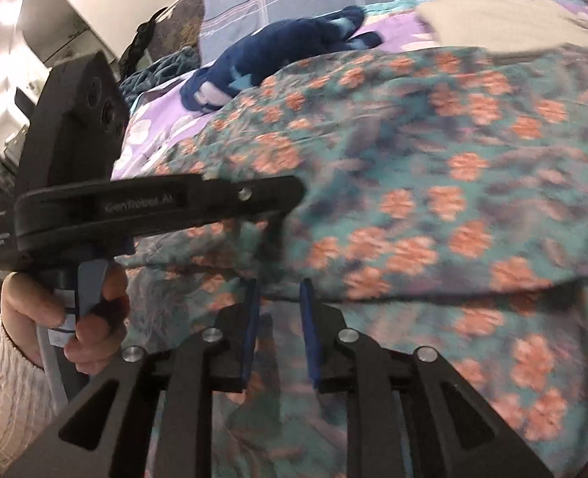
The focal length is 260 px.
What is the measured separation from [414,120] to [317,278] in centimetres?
11.4

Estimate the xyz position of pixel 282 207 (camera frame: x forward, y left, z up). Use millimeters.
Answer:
(147, 7, 18)

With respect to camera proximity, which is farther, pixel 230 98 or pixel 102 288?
pixel 230 98

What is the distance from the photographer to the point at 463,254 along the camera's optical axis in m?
0.096

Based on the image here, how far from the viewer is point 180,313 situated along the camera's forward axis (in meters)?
0.157

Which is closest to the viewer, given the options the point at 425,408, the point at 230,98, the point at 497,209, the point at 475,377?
the point at 425,408

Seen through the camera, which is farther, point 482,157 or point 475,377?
point 482,157

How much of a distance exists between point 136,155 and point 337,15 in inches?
21.09

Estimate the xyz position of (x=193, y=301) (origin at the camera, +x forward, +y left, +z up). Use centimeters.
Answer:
(16.0, 6.6, -4.2)

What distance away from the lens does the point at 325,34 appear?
240 mm

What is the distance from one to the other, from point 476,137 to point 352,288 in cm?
11.1

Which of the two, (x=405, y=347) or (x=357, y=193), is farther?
(x=357, y=193)

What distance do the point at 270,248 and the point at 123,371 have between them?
109mm

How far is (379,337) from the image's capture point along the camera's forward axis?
0.335ft

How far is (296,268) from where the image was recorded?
0.140m

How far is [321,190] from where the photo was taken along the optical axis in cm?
15.2

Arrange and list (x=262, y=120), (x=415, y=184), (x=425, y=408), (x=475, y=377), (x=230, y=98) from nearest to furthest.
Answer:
(x=425, y=408) < (x=475, y=377) < (x=415, y=184) < (x=262, y=120) < (x=230, y=98)

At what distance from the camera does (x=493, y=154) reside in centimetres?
10.4

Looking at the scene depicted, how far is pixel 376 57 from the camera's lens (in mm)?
170

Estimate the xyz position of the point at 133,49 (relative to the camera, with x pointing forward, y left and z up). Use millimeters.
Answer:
(898, 840, 992)

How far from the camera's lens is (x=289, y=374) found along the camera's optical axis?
0.358 feet

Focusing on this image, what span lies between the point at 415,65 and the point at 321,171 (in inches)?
4.62

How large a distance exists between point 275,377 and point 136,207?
0.095 m
